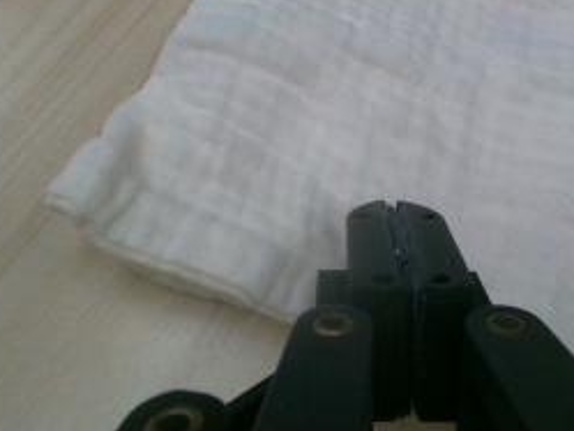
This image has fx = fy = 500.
<question>From this vantage point, how far off is point [346, 291]? A rough figure will do.</question>
<answer>Approx. 0.08 m.</answer>
<question>camera to point [35, 349] distance pls
A rough figure will do.</question>
<answer>Approx. 0.10 m.</answer>
<question>I'm trying to figure out if point [74, 132] or point [436, 190] is closer to the camera. Which?</question>
<answer>Point [436, 190].</answer>
<question>What's the camera depth reading for point [381, 21]? A rough figure will do.</question>
<answer>Approx. 0.13 m.</answer>
<question>Tell me how far into the scene point [220, 365] sits, measured from the camera. A rough figure will do.</question>
<answer>Approx. 0.10 m.</answer>
<question>Please report the distance between the lens and point [533, 157]. A rough figure will do.</question>
<answer>Approx. 0.11 m.</answer>
<question>Measure how far point [381, 21] and point [436, 190] are from each other. A rough figure will do.</question>
<answer>Approx. 0.06 m.</answer>
<question>What's the 3D distance point [35, 349] to point [533, 157]? A rough figure will do.</question>
<answer>Approx. 0.11 m.</answer>
